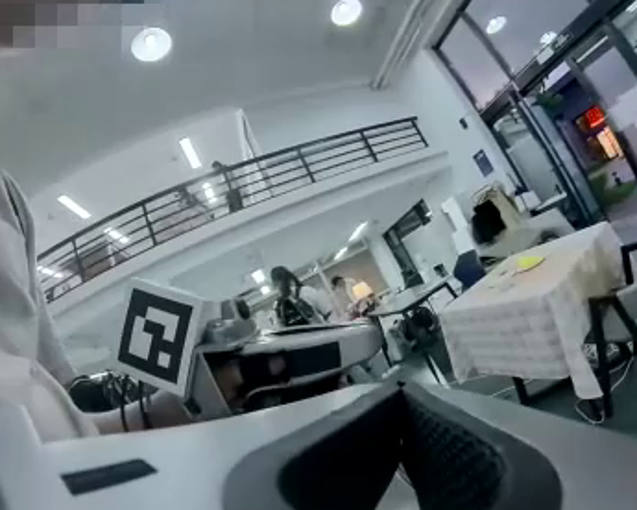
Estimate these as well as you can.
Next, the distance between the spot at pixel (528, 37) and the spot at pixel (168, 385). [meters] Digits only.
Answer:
5.15
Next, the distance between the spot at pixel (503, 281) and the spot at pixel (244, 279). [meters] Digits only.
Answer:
5.73
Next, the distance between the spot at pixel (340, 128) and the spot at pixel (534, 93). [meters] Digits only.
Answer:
3.56
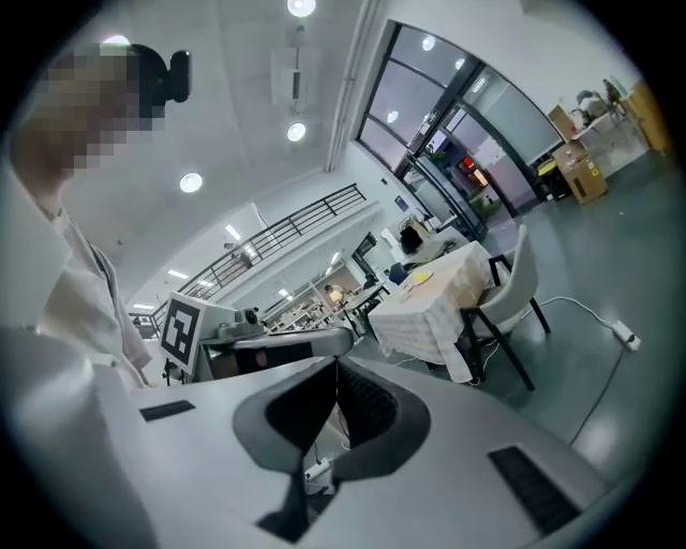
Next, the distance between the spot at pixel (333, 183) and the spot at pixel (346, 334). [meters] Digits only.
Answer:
6.14
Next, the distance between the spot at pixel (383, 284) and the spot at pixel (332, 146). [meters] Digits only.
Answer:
4.64
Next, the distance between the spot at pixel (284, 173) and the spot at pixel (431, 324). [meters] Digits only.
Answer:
6.19
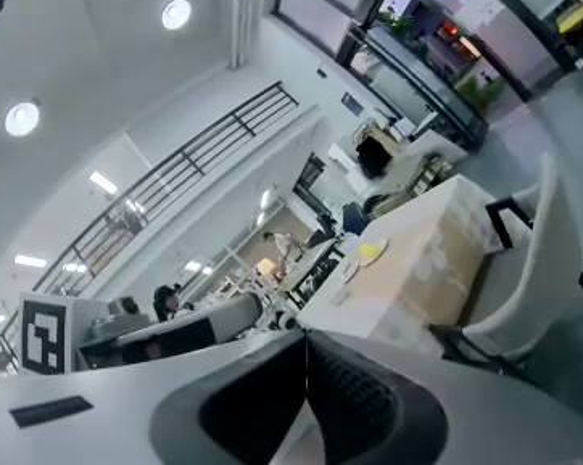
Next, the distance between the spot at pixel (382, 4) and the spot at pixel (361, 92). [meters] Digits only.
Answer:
1.51
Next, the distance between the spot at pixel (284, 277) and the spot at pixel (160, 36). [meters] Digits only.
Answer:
5.31
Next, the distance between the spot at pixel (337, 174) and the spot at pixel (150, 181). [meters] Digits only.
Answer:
3.97
